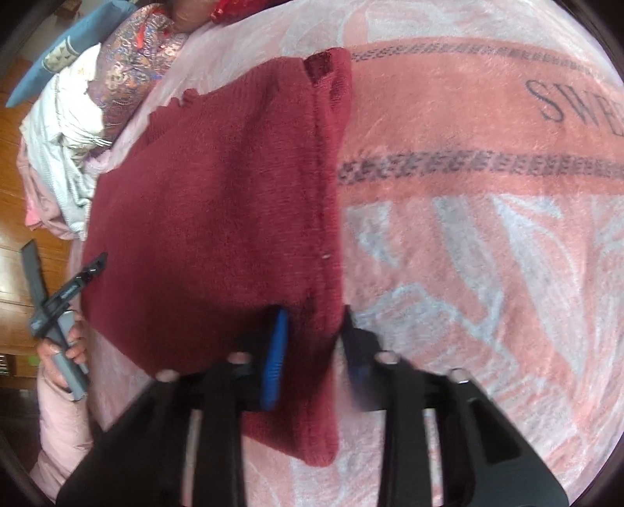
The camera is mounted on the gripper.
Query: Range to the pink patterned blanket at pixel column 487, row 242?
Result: 9.1 centimeters
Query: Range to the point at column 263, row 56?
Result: 21.3 centimeters
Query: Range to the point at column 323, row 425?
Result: 9.9 centimeters
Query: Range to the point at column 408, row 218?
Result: 10.9 centimeters
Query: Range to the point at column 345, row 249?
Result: 11.8 centimeters
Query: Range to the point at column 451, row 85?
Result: 11.3 centimeters
